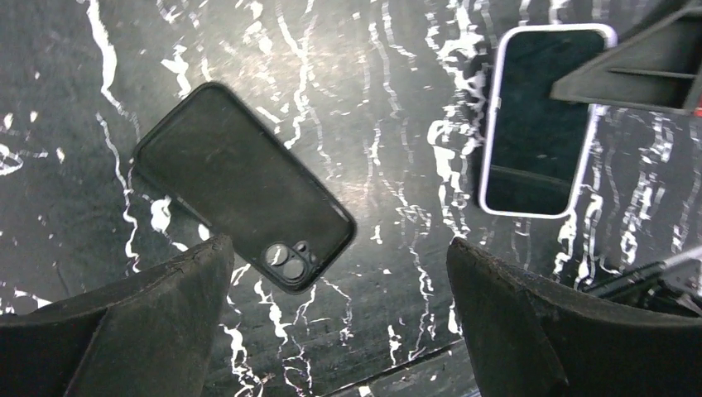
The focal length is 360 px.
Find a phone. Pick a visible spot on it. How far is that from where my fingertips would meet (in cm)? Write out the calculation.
Where the fingertips would meet: at (338, 244), depth ~ 14.9 cm
Phone: at (210, 156), depth ~ 23.5 cm
Ahead = object depth - fingertip depth = 23.5 - 14.9 = 8.6 cm
Right of the fingertips ~ -8.6 cm
Down from the fingertips ~ -4.8 cm
Distance = sqrt(ahead**2 + right**2 + down**2) = sqrt(8.6**2 + (-8.6)**2 + (-4.8)**2) = 13.1 cm
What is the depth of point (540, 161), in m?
0.303
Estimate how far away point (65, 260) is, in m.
0.218
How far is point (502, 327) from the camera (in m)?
0.098
